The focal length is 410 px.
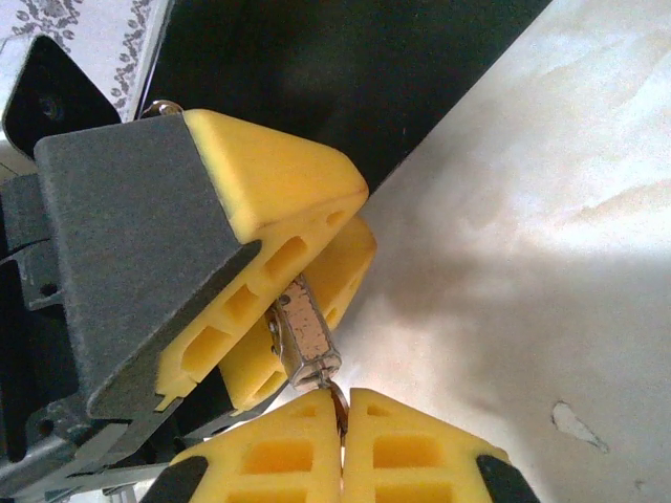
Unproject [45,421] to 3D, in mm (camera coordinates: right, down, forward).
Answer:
(-49, 28, 69)

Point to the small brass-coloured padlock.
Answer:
(301,334)

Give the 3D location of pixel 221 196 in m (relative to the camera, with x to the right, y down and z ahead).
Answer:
(-0.021, -0.011, 0.076)

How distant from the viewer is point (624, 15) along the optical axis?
0.091 m

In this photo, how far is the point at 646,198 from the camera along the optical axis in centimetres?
8.0

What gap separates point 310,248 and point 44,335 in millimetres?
56

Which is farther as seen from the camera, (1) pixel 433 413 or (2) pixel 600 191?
(1) pixel 433 413

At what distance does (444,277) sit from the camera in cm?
12.1

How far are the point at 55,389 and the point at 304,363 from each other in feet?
0.157

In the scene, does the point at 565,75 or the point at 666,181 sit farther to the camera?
the point at 565,75

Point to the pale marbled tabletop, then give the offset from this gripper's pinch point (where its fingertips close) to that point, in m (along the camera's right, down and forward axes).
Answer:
(544,210), offset (0.049, -0.046, 0.005)

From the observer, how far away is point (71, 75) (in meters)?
0.135

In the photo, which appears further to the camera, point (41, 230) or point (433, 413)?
point (433, 413)

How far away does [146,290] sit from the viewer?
6.9cm

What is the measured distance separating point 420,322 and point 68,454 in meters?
0.092

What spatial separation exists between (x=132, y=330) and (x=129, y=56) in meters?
0.744

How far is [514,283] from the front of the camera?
10.1 cm

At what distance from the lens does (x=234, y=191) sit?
75 mm

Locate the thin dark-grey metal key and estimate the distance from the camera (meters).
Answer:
(337,401), 0.083 meters

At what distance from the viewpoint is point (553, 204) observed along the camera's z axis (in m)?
0.097
